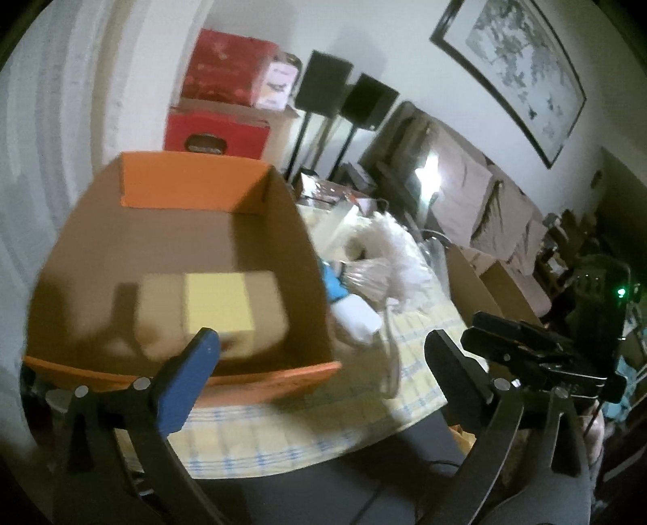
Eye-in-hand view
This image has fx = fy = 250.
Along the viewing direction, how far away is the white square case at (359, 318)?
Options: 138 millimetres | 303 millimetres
303 millimetres
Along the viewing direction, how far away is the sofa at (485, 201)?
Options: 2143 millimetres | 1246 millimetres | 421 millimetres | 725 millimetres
1246 millimetres
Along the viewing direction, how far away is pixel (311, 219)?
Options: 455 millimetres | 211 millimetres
455 millimetres
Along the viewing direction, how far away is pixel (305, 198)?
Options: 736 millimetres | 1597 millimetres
736 millimetres
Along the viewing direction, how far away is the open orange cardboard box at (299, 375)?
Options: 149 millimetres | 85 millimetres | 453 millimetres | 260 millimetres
149 millimetres
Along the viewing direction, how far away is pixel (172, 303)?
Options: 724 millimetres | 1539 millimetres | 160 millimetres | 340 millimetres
160 millimetres
